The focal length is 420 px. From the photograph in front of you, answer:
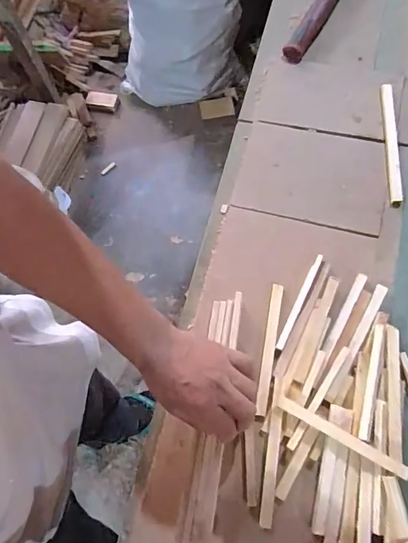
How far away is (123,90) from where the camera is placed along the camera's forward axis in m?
1.677

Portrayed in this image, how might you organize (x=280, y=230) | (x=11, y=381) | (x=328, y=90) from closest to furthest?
(x=11, y=381)
(x=280, y=230)
(x=328, y=90)

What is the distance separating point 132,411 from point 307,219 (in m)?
0.906

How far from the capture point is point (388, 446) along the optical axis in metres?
0.475

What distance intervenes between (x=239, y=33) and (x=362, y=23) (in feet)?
3.014

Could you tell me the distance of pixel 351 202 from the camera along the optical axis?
0.594m

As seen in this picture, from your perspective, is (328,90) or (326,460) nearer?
(326,460)

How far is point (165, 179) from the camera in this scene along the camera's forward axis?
4.922ft

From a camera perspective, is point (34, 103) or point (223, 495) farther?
point (34, 103)

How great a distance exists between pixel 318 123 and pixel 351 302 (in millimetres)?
286

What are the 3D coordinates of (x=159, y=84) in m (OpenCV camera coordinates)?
(-0.159, -0.663, 1.478)

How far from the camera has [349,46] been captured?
66.7 cm

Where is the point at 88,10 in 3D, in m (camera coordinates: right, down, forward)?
(-0.470, -1.060, 1.680)

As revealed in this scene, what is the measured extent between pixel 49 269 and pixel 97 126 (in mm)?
1394

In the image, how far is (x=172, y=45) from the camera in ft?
4.408

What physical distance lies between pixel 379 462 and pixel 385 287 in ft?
0.684

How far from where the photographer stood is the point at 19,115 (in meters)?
1.453

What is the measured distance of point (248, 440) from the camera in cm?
52.2

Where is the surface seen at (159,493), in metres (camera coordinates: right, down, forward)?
(-0.052, 0.262, 0.501)

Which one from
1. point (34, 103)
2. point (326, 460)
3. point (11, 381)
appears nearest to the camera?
point (11, 381)

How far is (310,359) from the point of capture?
0.525m

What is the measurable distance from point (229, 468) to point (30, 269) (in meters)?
0.330

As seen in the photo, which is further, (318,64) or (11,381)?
(318,64)
